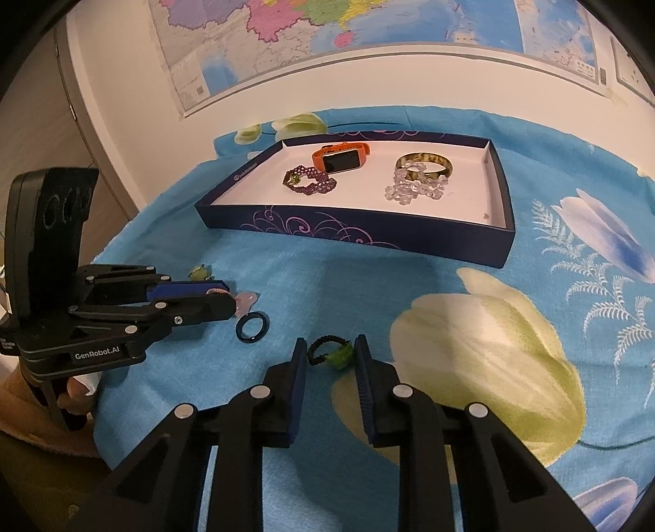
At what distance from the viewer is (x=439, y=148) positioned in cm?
24.9

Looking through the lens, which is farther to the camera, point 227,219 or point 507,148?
point 507,148

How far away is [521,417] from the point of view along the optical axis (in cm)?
8.0

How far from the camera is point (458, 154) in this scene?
0.241 meters

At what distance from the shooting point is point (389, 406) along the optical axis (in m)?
0.074

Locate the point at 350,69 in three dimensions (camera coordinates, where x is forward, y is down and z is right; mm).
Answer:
(299, -348, 34)

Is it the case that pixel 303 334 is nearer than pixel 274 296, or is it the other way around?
pixel 303 334

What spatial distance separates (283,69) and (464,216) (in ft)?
1.387

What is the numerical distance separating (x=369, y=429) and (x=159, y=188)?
3.854 feet

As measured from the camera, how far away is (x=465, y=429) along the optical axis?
0.061m

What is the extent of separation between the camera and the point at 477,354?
0.108 meters

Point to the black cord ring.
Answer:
(330, 354)

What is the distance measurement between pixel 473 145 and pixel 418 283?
8.37 inches

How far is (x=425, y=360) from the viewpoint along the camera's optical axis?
0.116m

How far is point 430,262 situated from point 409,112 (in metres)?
0.294

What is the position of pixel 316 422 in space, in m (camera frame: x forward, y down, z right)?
(0.108, 0.068, -0.006)

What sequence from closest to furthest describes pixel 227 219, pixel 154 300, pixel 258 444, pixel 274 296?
pixel 258 444 < pixel 154 300 < pixel 274 296 < pixel 227 219

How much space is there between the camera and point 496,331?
11.2 cm
